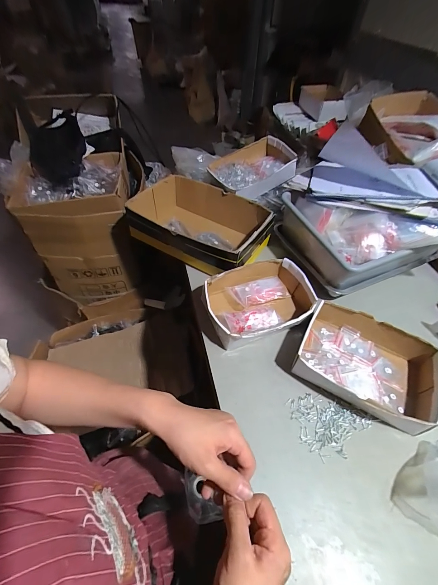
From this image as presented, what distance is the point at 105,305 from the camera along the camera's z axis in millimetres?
1065

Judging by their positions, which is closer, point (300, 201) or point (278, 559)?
point (278, 559)

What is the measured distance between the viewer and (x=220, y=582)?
248mm

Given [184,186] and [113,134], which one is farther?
[113,134]

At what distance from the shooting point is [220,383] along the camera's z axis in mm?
524

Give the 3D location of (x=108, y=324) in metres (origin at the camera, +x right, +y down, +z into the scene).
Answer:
(-0.456, 0.131, 1.123)

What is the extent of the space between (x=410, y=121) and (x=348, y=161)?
1.624 feet

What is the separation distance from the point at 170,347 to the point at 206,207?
0.556m

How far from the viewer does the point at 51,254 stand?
0.890 meters

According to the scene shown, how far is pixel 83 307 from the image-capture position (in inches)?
40.78

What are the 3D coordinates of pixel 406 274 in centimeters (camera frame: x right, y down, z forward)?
(50.7, -4.8, 73.6)

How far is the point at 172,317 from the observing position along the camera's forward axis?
3.629 feet

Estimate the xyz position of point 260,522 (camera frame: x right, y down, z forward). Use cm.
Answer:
(4.4, 24.4, 29.0)

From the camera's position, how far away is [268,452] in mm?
459

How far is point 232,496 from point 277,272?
497 millimetres

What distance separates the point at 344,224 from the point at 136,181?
76.5 cm

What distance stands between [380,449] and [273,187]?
706 millimetres

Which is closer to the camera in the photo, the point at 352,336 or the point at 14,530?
the point at 14,530

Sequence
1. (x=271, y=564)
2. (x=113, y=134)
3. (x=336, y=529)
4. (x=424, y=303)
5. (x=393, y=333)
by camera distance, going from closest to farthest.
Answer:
(x=271, y=564) < (x=336, y=529) < (x=393, y=333) < (x=424, y=303) < (x=113, y=134)

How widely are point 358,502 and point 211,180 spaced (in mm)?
822

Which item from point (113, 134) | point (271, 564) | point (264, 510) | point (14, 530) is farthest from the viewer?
point (113, 134)

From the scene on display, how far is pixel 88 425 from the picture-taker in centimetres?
34.5

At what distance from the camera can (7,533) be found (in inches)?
6.19
